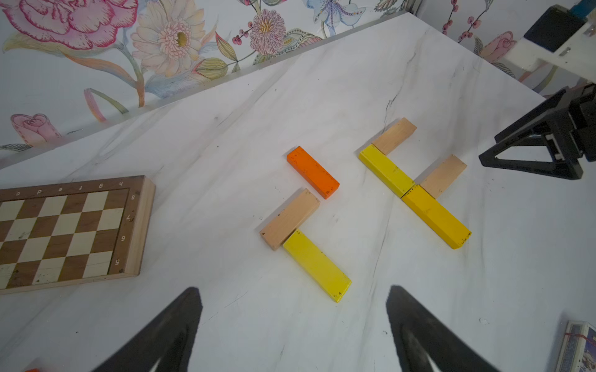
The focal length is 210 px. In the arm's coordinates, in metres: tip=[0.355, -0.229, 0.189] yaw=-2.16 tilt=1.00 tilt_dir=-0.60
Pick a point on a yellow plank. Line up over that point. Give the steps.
Yellow plank: at (332, 279)
Spot straight below the gripper: (293, 307)
Error right in the image ~ 0.046 m
Error up in the image ~ 0.027 m
Image right, in the arm's axes = (cos(yaw), sin(yaw)) = (cos(-2.16), sin(-2.16)) = (-0.556, -0.831)
Image up, in the arm's axes = (-sin(yaw), cos(yaw)) = (0.831, -0.556)
Move = error right * image right + error up * image up = 0.046 * (-0.556, -0.831) + 0.027 * (0.831, -0.556) = (-0.003, -0.053) m
New position = tip + move = (0.355, -0.229) + (-0.003, -0.053) = (0.352, -0.282) m
Distance to move = sqrt((-0.003)**2 + (-0.053)**2) = 0.053 m
Already lined up (within 0.02 m)? 0.053 >= 0.02, so no
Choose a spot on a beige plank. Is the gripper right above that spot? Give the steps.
Beige plank: at (278, 230)
Spot straight below the gripper: (293, 307)
Error right in the image ~ -0.020 m
Error up in the image ~ 0.083 m
Image right, in the arm's axes = (cos(yaw), sin(yaw)) = (cos(-2.16), sin(-2.16)) = (-0.556, -0.831)
Image up, in the arm's axes = (-sin(yaw), cos(yaw)) = (0.831, -0.556)
Move = error right * image right + error up * image up = -0.020 * (-0.556, -0.831) + 0.083 * (0.831, -0.556) = (0.080, -0.030) m
New position = tip + move = (0.355, -0.229) + (0.080, -0.030) = (0.435, -0.259) m
Distance to move = sqrt(0.080**2 + (-0.030)**2) = 0.085 m
Lined up (within 0.02 m)? 0.085 >= 0.02, so no
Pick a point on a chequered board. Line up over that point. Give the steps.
Chequered board: at (63, 234)
Spot straight below the gripper: (293, 307)
Error right in the image ~ -0.275 m
Error up in the image ~ 0.072 m
Image right, in the arm's axes = (cos(yaw), sin(yaw)) = (cos(-2.16), sin(-2.16)) = (-0.556, -0.831)
Image up, in the arm's axes = (-sin(yaw), cos(yaw)) = (0.831, -0.556)
Move = error right * image right + error up * image up = -0.275 * (-0.556, -0.831) + 0.072 * (0.831, -0.556) = (0.213, 0.188) m
New position = tip + move = (0.355, -0.229) + (0.213, 0.188) = (0.568, -0.041) m
Distance to move = sqrt(0.213**2 + 0.188**2) = 0.284 m
Already lined up (within 0.02 m)? 0.284 >= 0.02, so no
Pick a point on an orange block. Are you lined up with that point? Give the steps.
Orange block: at (305, 164)
Spot straight below the gripper: (293, 307)
Error right in the image ~ 0.018 m
Error up in the image ~ 0.179 m
Image right, in the arm's axes = (cos(yaw), sin(yaw)) = (cos(-2.16), sin(-2.16)) = (-0.556, -0.831)
Image up, in the arm's axes = (-sin(yaw), cos(yaw)) = (0.831, -0.556)
Move = error right * image right + error up * image up = 0.018 * (-0.556, -0.831) + 0.179 * (0.831, -0.556) = (0.139, -0.114) m
New position = tip + move = (0.355, -0.229) + (0.139, -0.114) = (0.494, -0.343) m
Distance to move = sqrt(0.139**2 + (-0.114)**2) = 0.180 m
Lined up (within 0.02 m)? 0.180 >= 0.02, so no
